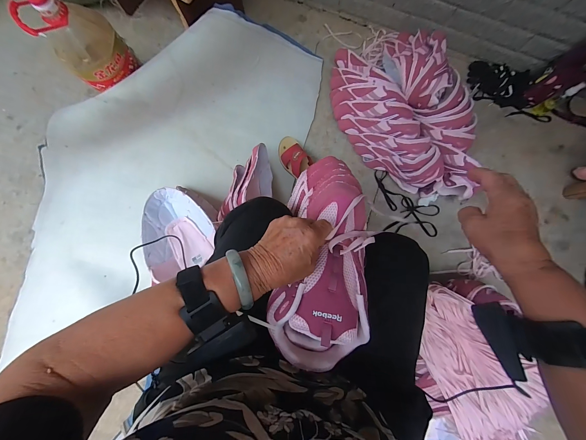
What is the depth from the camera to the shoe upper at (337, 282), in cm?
35.2
